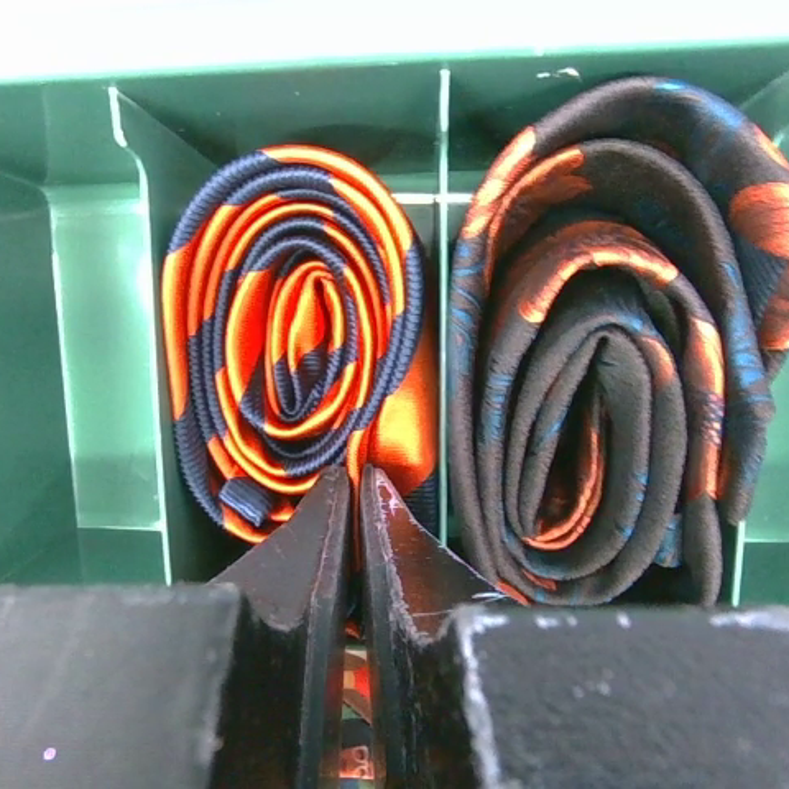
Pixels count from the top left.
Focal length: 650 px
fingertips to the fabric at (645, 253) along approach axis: 6 mm
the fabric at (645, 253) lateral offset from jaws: right: 49 mm
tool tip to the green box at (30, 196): 126 mm
